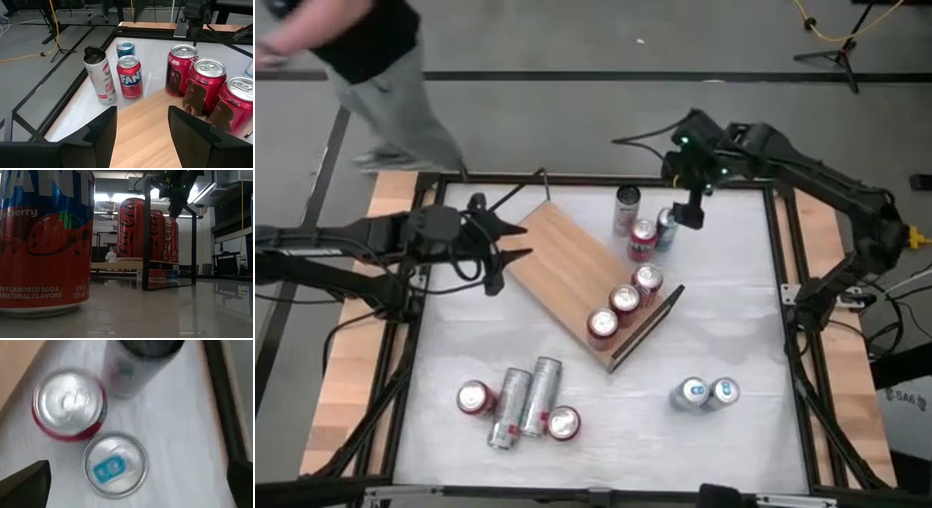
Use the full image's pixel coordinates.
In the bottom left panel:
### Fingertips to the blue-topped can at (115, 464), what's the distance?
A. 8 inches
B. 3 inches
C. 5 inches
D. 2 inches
B. 3 inches

